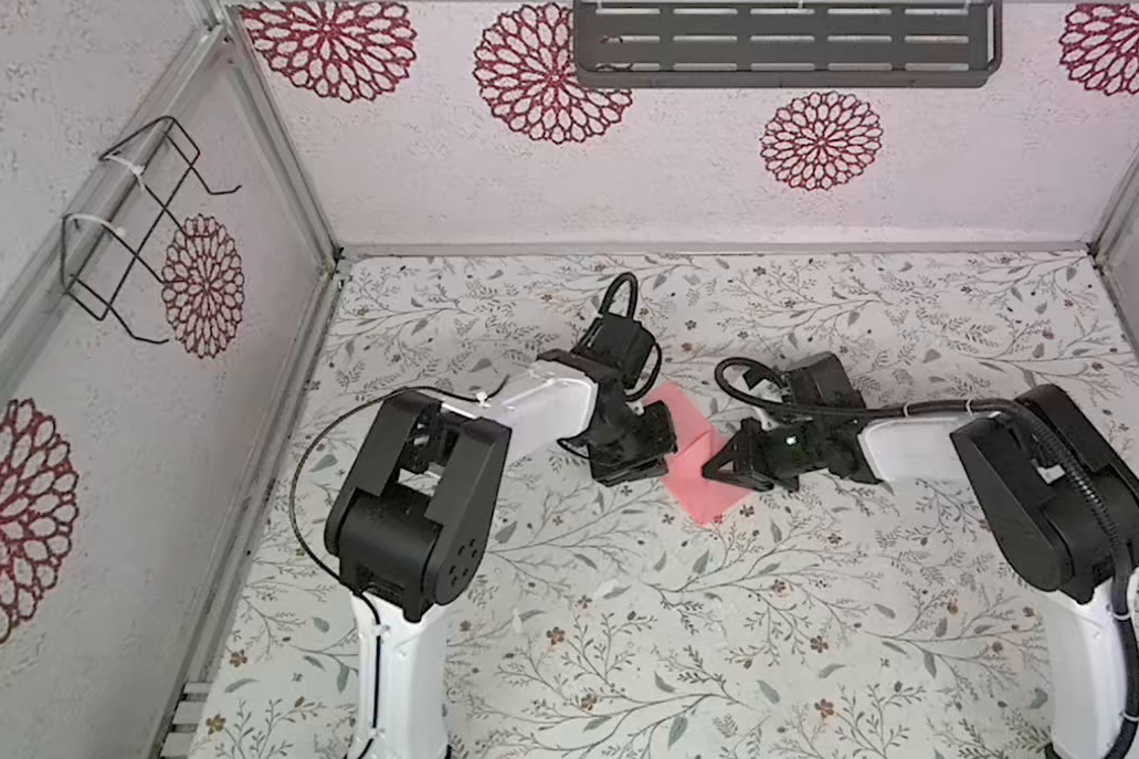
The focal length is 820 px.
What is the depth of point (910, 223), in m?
1.264
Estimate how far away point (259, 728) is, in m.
0.817
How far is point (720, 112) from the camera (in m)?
1.113
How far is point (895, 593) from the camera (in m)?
0.906
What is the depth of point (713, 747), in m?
0.807
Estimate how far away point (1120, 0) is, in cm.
99.5
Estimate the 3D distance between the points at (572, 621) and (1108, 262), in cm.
96.5
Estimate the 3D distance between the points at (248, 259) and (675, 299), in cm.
56.8
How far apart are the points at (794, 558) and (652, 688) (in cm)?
21.1
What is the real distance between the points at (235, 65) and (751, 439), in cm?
76.9
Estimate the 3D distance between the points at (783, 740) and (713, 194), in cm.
73.2
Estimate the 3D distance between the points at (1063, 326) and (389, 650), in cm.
97.1
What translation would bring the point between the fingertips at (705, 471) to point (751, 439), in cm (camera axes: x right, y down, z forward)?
4.9, -5.0, -8.3
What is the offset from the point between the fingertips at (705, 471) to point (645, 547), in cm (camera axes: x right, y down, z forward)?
-7.0, 7.7, -6.0
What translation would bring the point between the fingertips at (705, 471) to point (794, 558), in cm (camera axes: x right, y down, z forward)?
9.9, 8.7, -6.8
